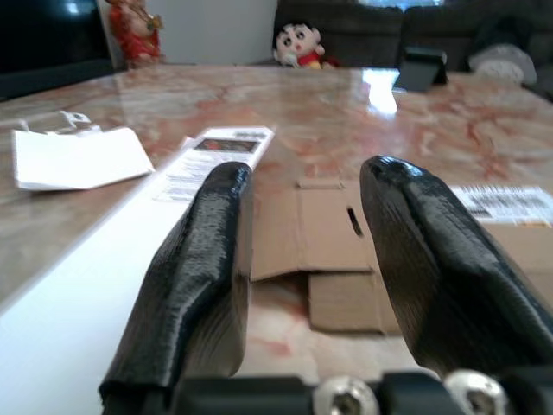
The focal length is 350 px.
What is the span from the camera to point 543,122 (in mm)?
442

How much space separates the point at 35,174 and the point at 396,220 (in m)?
0.29

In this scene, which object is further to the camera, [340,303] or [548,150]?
[548,150]

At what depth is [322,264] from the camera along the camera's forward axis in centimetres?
16.4

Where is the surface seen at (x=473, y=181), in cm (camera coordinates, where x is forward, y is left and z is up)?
(29.1, -16.6, 2.0)

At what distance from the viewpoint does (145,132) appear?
40.8cm

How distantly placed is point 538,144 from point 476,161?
10.4 cm

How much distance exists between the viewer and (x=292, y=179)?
296 mm

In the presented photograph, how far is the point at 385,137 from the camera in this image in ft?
1.26

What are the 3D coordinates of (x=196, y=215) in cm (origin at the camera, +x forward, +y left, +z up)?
(6.6, 1.5, -0.2)

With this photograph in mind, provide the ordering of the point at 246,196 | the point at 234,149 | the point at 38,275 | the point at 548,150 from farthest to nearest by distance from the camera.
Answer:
the point at 548,150, the point at 234,149, the point at 38,275, the point at 246,196

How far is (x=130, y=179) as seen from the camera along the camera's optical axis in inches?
11.59

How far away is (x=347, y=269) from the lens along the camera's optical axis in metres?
0.16

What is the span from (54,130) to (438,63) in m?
0.57

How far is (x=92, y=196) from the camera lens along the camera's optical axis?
271 mm

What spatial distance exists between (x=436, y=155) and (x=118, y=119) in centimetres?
39.1

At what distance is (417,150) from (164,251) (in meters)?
0.34

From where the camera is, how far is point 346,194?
224 millimetres

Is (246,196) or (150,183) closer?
(246,196)

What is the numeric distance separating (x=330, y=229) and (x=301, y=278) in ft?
0.10

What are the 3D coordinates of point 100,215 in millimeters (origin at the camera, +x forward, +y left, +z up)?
(250, 126, -8)

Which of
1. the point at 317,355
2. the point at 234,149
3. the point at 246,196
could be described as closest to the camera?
the point at 246,196

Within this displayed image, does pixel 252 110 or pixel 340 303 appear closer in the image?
pixel 340 303
